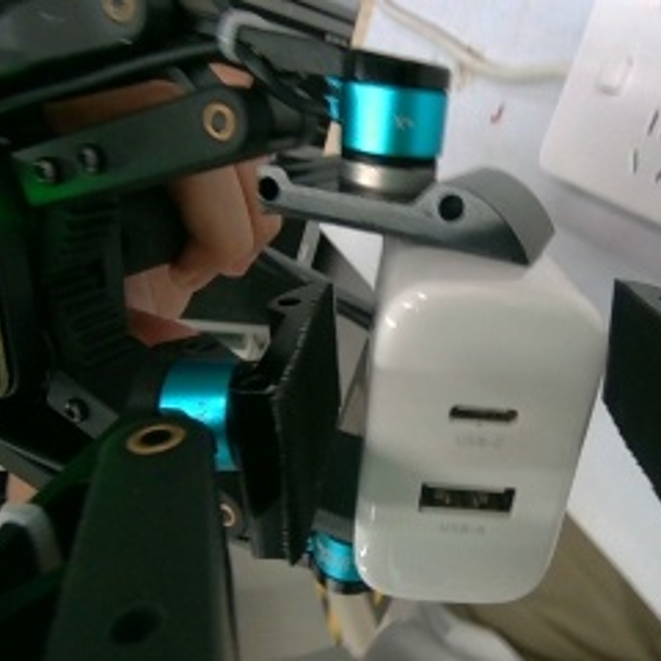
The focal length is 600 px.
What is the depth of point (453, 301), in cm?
6.3
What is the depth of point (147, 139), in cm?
8.5
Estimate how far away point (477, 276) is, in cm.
6.5
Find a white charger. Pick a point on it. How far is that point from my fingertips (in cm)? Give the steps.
Where the fingertips would meet: at (461, 376), depth: about 11.2 cm
White charger: at (486, 334), depth: about 6.4 cm
Ahead = object depth - fingertip depth = 6.4 - 11.2 = -4.8 cm
Right of the fingertips: about -0.1 cm
Down from the fingertips: about -0.8 cm
Straight-line distance = sqrt(ahead^2 + right^2 + down^2) = sqrt((-4.8)^2 + (-0.1)^2 + (-0.8)^2) = 4.9 cm
